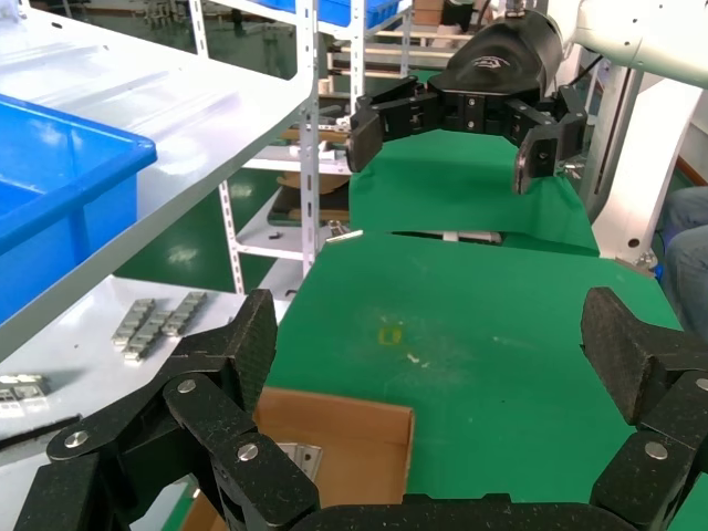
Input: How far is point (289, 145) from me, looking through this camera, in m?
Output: 1.67
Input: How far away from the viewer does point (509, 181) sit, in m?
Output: 1.29
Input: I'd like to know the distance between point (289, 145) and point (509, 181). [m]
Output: 0.77
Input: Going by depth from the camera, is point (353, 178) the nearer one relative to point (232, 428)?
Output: no
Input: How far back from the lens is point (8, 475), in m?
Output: 0.64
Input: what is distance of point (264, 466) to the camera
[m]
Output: 0.08
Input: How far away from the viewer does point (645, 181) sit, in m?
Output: 1.73
